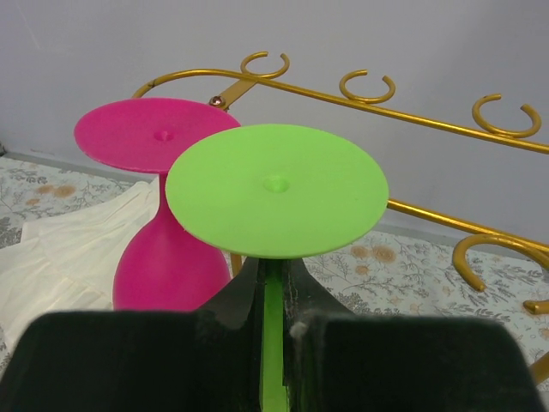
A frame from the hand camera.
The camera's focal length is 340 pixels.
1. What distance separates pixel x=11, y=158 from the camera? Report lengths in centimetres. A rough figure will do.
That's 74cm.
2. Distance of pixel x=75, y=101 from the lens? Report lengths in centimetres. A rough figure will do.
It's about 63cm away.
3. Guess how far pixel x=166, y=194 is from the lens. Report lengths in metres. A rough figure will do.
Maybe 0.11m.
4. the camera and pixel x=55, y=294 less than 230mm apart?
no
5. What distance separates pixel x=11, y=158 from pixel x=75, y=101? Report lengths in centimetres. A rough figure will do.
About 25cm, straight-line.
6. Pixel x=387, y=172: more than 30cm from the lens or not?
yes
